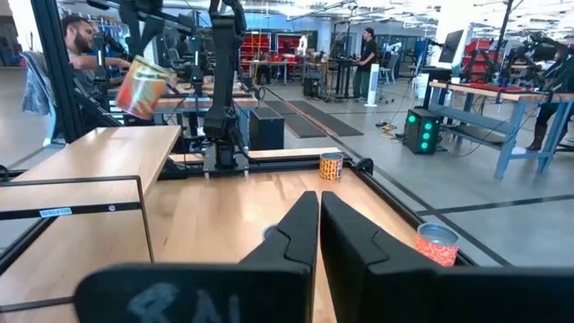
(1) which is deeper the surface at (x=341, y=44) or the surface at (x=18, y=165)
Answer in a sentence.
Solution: The surface at (x=341, y=44) is farther.
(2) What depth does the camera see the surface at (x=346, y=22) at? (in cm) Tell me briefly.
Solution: 501 centimetres, roughly.
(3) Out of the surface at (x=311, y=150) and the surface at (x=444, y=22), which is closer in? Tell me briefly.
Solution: The surface at (x=311, y=150), it seems.
